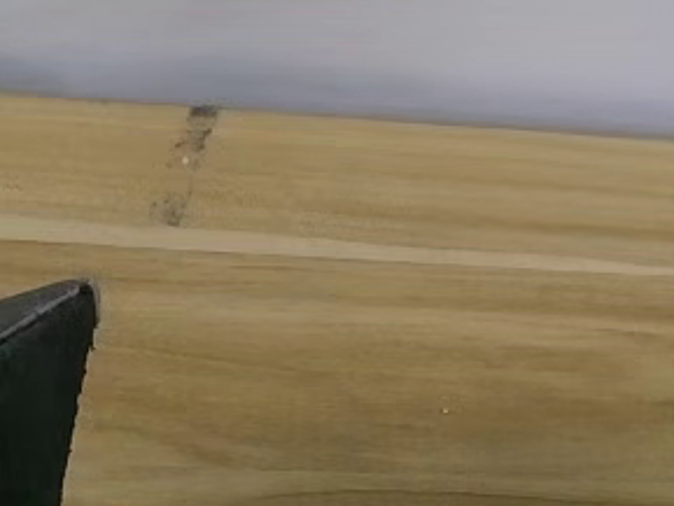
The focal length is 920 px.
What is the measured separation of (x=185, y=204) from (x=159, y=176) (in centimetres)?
1.4

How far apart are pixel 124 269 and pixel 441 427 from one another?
8.7 cm

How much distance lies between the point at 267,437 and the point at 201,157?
0.311 feet

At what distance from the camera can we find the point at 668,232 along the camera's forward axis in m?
0.263

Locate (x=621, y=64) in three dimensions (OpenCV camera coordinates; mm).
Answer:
(87, -57, 276)

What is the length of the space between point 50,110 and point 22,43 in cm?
2.2

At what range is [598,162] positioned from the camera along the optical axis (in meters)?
0.280

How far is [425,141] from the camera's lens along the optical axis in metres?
0.277

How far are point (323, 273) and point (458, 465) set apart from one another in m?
0.061

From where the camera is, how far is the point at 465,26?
265 millimetres

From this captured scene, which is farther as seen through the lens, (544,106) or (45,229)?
(544,106)

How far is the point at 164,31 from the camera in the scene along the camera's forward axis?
0.871 ft

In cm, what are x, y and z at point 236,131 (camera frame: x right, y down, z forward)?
(-3.0, -3.6, 27.2)

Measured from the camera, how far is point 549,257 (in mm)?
249

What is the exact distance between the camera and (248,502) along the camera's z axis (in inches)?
7.42

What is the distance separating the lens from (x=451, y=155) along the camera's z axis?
10.76 inches

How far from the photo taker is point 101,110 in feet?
0.890

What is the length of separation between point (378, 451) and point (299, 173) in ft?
0.299

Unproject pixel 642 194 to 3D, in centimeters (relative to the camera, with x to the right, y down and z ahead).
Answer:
(9.2, -1.7, 27.4)
